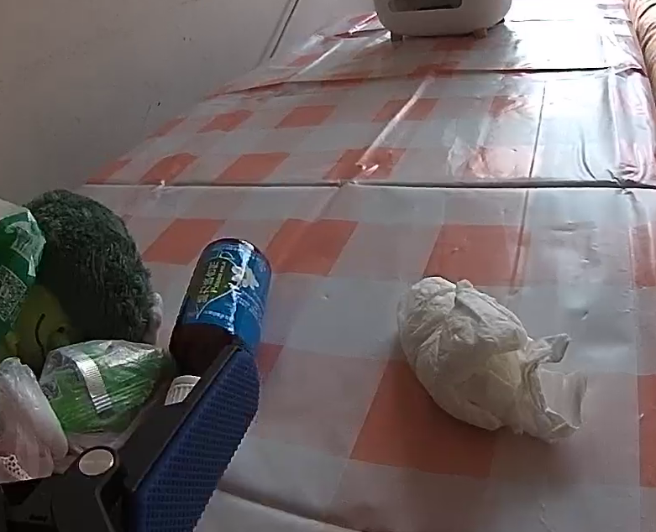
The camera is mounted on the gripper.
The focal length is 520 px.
Depth to the blue can at 224,299, please. Report lengths in millimeters. Leave out the unit. Answer: 244
Depth to the green plush toy at 90,265, please. Report lengths in millimeters. Leave out the unit. Answer: 250
Depth to the crumpled white wad at 476,357, please. Report lengths in millimeters. Leave out the unit. Answer: 183
Depth to the point at 233,394, please. Report lengths in millimeters. Leave out the unit. Answer: 107
Depth to the point at 205,227, please. Report lengths in millimeters. Leave out the unit. Answer: 392
Depth to the point at 244,302, please. Report lengths in millimeters. Leave out the unit. Answer: 251
How far does the camera sit from the point at 223,33 (millimeters)? Leave out the unit. Answer: 950
I want to know how far the crumpled white wad at 476,357 is from the green plush toy at 90,265. Report lengths in millimeters. Leave out the unit. Answer: 194
